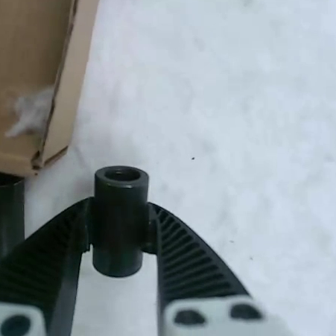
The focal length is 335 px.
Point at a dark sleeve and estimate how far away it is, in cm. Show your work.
Pixel: (121, 203)
Endpoints: (114, 276), (127, 166)
Span in pixels = sqrt((127 - 114)^2 + (276 - 166)^2) = 111 px
Physical span ≈ 3.9 cm
Distance = focal length * physical span / span in pixels = 335 * 3.9 / 111 = 11.8 cm
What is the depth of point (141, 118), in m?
0.12
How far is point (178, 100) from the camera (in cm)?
12.1
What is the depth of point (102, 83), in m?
0.12
